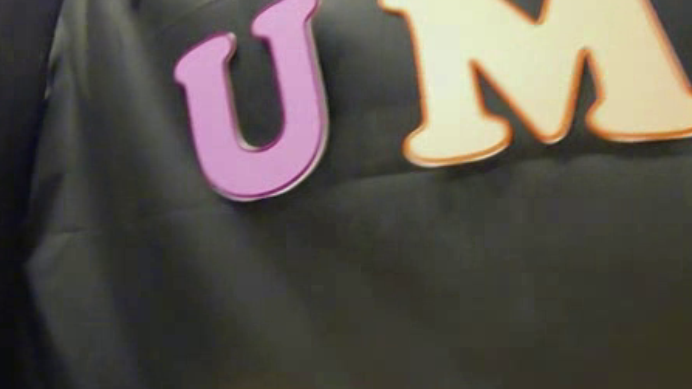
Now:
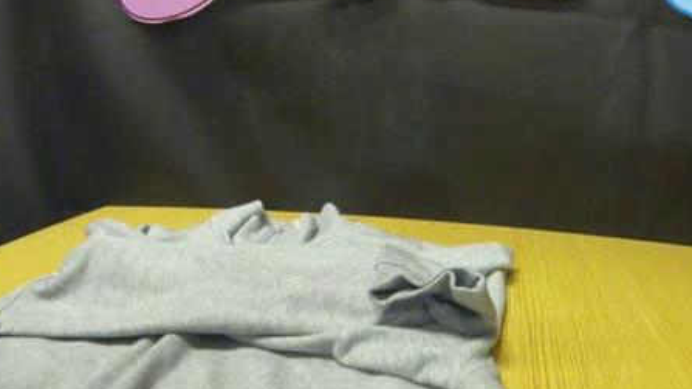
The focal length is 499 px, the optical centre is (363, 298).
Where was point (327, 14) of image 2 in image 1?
[443, 187]
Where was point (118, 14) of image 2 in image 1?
[204, 189]
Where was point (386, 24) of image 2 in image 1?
[512, 196]
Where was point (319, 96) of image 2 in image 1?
[448, 286]
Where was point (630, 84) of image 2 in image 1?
out of view
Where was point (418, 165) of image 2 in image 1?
[567, 356]
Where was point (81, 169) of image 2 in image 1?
[185, 358]
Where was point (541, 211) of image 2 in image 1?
out of view
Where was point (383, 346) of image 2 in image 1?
out of view
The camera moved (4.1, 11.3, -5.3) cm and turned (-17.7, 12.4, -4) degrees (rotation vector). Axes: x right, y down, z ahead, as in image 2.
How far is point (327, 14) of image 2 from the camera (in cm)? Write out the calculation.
Same point in image 1: (443, 187)
Lens distortion: too large to triangulate
Estimated depth ≈ 55.5 cm
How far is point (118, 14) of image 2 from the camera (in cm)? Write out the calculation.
Same point in image 1: (204, 189)
Lens distortion: too large to triangulate
Estimated depth ≈ 59.9 cm
